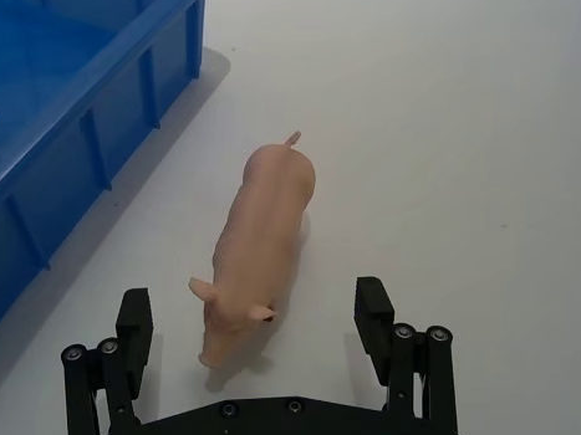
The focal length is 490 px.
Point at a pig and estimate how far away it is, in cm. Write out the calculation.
Location: (256, 249)
Edges: (201, 362), (302, 153)
Apparent span = √((302 - 201)² + (362 - 153)²) = 232 px
Real span ≈ 8.7 cm
Distance from the camera = focal length × real span / apparent span = 490 × 8.7 / 232 = 18.4 cm
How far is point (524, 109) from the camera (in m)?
0.300
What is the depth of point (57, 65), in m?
0.286
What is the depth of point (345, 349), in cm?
19.6
